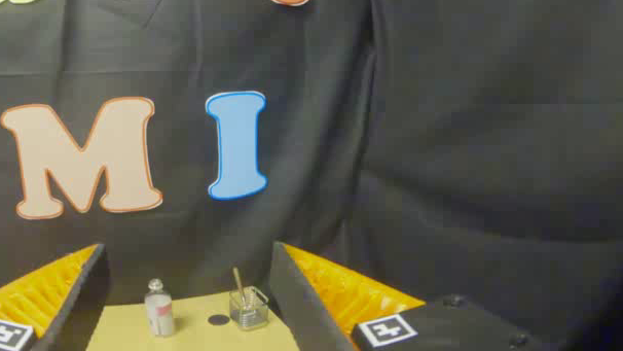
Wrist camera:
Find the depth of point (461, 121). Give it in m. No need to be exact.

Around 0.81 metres.

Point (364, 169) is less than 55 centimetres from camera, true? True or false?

False.

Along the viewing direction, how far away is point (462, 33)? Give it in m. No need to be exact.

Around 0.76 metres.

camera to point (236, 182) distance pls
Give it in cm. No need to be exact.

Around 86 centimetres.

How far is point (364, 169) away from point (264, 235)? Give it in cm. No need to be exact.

Around 39 centimetres.

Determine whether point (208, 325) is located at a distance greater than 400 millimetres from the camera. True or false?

True.

